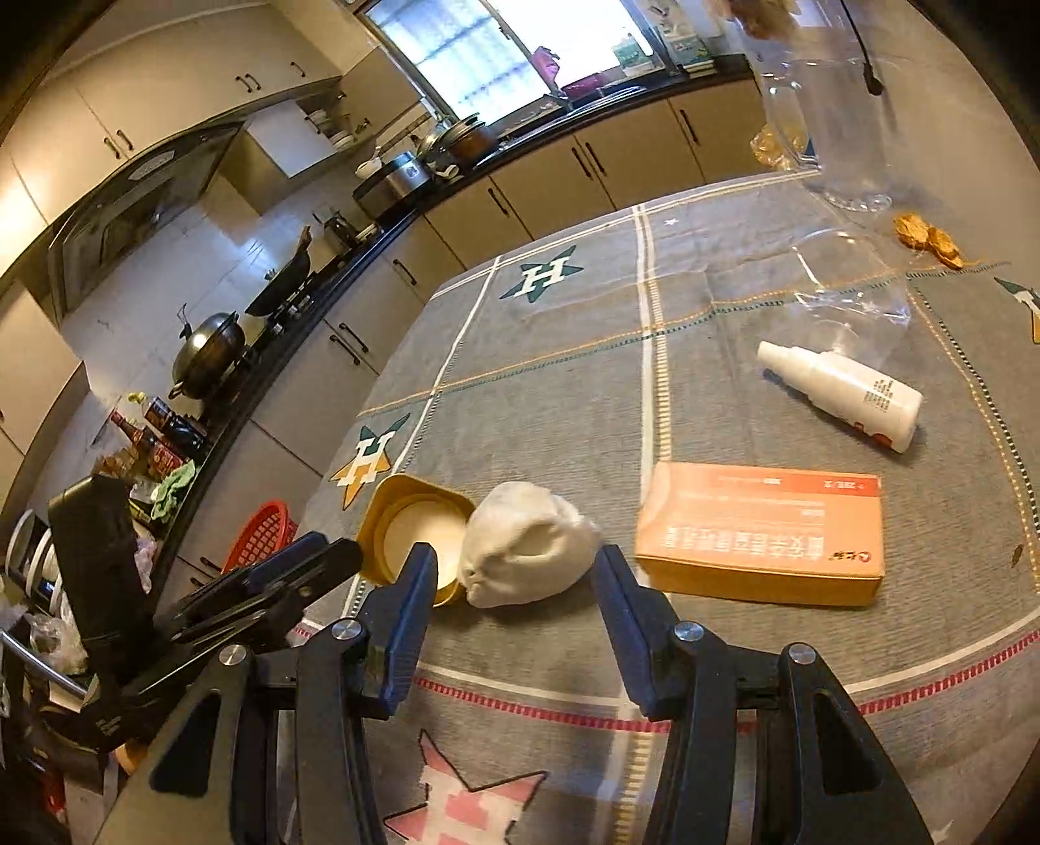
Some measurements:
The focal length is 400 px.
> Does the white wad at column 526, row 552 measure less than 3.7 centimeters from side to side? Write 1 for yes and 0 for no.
0
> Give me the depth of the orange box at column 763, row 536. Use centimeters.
12.5 centimeters
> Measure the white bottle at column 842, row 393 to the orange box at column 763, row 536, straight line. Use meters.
0.084 meters
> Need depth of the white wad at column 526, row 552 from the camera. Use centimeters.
15.4 centimeters
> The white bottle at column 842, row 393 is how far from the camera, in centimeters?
13.7 centimeters
